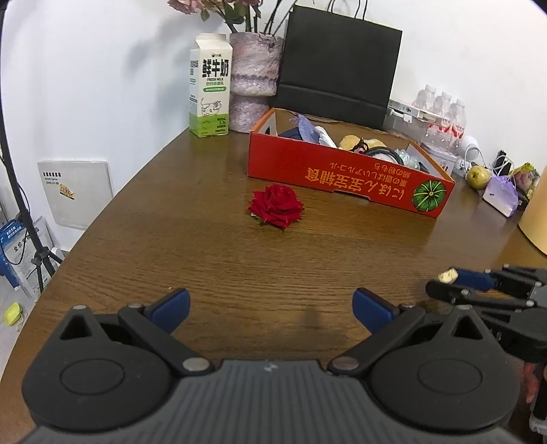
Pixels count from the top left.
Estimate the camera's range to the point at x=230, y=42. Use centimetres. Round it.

~45 cm

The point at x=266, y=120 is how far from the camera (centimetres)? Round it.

~43 cm

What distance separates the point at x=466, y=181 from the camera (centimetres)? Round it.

~58 cm

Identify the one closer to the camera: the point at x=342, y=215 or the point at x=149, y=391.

the point at x=149, y=391

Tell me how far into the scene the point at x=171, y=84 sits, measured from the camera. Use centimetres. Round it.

~59 cm

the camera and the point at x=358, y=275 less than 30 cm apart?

yes

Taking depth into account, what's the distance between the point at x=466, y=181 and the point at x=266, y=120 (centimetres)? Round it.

~61 cm

